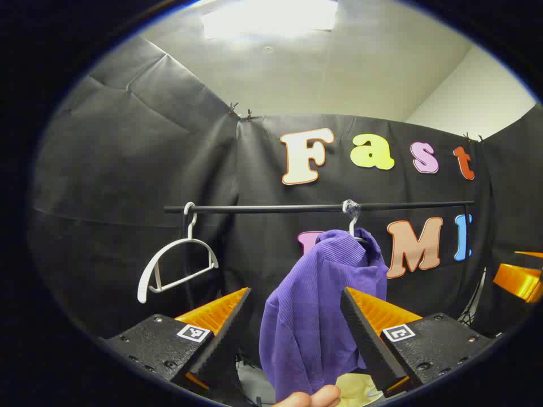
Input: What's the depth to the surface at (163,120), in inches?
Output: It's about 17.8 inches away.
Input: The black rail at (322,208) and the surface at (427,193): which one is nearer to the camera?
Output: It's the black rail at (322,208).
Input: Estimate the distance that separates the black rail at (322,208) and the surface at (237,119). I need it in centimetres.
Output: ~87.8 centimetres
